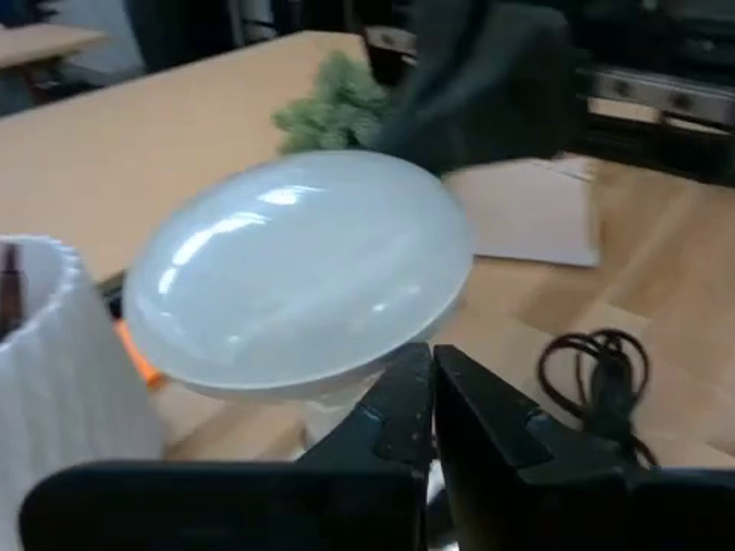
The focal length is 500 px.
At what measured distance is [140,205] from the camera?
0.556 meters

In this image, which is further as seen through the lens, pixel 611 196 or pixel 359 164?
pixel 611 196

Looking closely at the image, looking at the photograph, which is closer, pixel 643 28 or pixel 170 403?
pixel 643 28

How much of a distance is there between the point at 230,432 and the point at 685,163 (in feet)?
1.550

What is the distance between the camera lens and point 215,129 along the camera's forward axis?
74.1 centimetres

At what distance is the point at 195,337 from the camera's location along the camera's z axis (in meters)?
0.125

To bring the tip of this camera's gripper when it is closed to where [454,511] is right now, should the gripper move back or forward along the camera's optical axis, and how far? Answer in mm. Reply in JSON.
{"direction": "back", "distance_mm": 25}

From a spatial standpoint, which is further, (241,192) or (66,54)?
(66,54)

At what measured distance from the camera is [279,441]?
0.280 meters

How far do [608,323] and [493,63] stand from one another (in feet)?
0.729

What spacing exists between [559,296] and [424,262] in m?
0.255

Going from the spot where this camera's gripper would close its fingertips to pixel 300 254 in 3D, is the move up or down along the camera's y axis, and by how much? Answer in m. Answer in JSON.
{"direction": "up", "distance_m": 0.026}

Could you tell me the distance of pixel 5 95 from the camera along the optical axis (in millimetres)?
2048

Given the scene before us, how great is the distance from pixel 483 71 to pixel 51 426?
216 millimetres

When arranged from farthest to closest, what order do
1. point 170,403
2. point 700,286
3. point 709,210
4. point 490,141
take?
point 709,210 → point 700,286 → point 170,403 → point 490,141

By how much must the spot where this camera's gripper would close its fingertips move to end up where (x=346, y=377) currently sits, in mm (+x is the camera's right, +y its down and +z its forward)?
(-16, 4, 9)

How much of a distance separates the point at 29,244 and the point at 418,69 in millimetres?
201

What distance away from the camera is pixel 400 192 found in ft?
0.490

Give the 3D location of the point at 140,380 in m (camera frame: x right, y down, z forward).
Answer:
(-0.121, 0.056, 0.264)

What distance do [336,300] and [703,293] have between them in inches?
12.77

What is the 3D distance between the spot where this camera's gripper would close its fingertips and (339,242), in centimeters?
4.5

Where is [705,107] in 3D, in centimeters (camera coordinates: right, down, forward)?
(10.5, -5.2, 15.2)

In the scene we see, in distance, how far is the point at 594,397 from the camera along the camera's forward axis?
26.2 centimetres

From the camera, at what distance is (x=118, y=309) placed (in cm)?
37.9

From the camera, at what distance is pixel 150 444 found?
0.855 feet

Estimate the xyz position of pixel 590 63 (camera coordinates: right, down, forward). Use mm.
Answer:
(78, -75, 173)

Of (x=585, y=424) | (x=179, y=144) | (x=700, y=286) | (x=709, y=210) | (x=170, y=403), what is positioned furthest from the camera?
(x=179, y=144)
